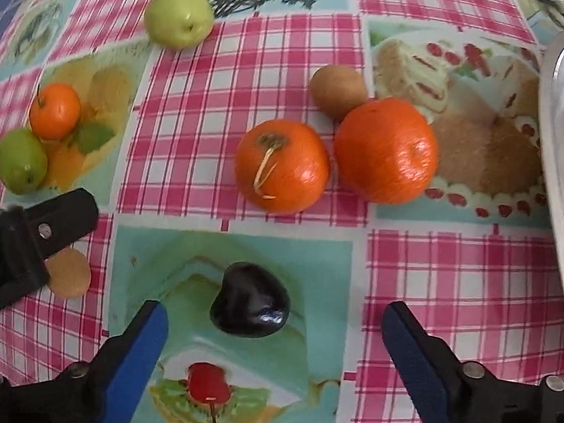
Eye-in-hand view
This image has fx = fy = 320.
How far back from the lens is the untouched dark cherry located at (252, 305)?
Roughly 4.4 in.
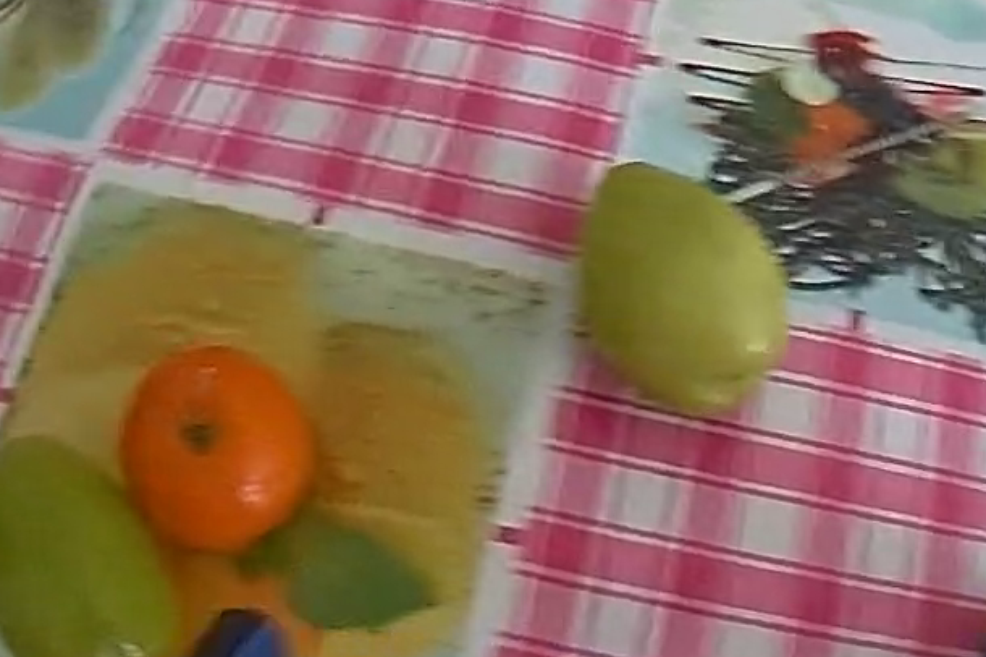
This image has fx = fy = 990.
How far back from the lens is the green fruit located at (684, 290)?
Roughly 7.1 in.
